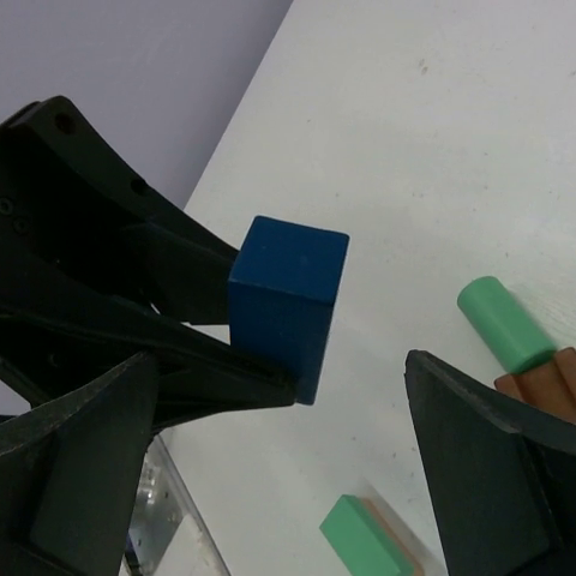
Taken left-right from the claw, the green cylinder at pixel (507, 322) is located 127mm to the right.
Relative to the camera, the green cylinder at pixel (507, 322) sits at a depth of 270mm.
The Euclidean distance from the gripper fingertips to the blue block at pixel (286, 301) is 19mm.
